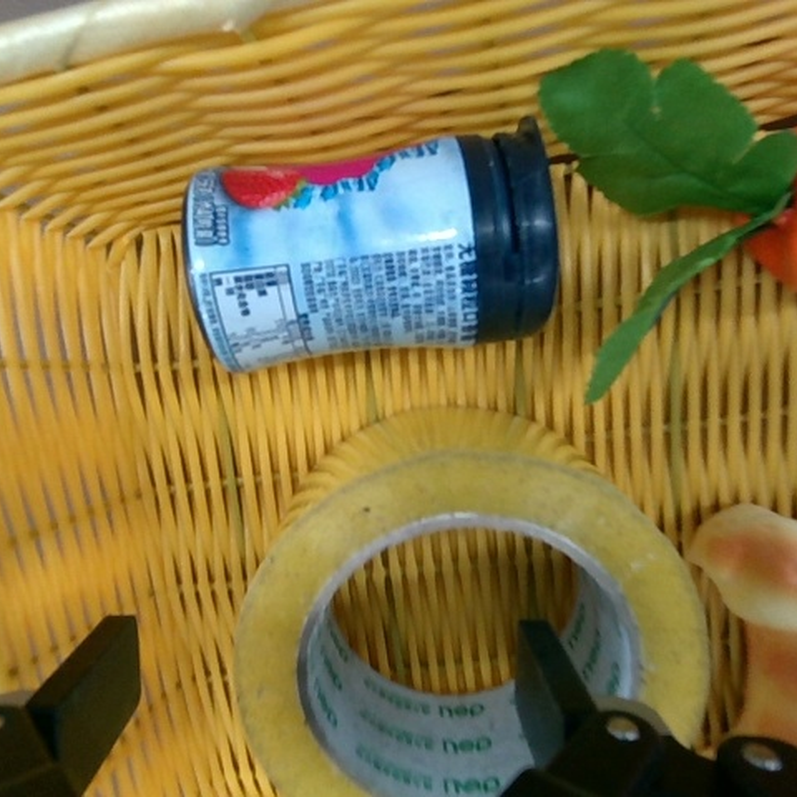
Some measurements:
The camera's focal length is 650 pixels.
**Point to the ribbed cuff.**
Ribbed cuff not found.

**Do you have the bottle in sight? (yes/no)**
Yes.

